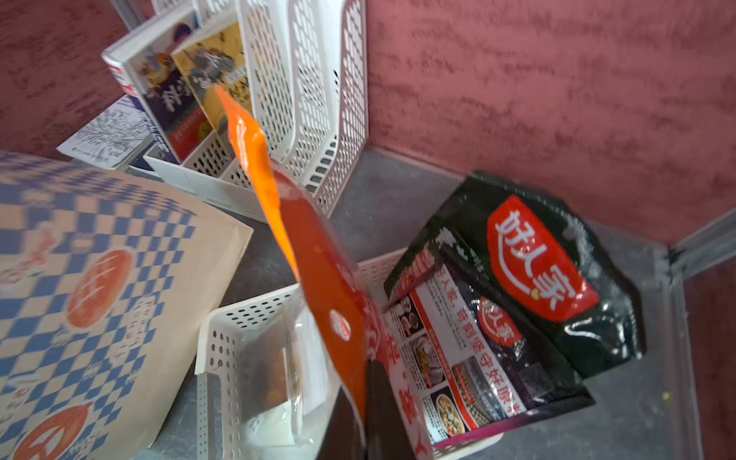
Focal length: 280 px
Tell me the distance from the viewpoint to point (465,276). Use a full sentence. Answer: Point (465,276) appears at a camera distance of 0.300 m.
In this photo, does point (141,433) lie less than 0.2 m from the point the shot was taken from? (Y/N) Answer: N
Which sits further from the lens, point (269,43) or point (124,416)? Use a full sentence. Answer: Between point (124,416) and point (269,43), the greater distance from the camera belongs to point (269,43).
